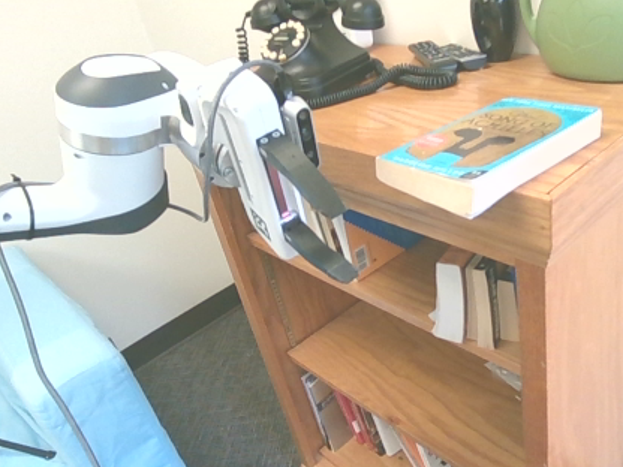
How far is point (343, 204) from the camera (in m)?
0.47
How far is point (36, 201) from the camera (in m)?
0.57
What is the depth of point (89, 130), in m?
0.54
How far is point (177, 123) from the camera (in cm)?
58.4
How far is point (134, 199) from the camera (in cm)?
59.9
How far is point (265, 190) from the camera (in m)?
0.54
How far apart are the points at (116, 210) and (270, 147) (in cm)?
21.2
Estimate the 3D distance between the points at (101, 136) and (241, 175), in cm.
13.1
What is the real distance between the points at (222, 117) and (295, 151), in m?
0.09
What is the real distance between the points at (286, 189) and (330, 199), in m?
0.11
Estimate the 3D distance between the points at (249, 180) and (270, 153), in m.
0.08
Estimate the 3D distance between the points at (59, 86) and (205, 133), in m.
0.14
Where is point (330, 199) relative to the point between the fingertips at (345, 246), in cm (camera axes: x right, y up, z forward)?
-0.9, 3.7, -3.2
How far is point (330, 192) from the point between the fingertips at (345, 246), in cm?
5.2
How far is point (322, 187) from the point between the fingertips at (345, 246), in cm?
5.6
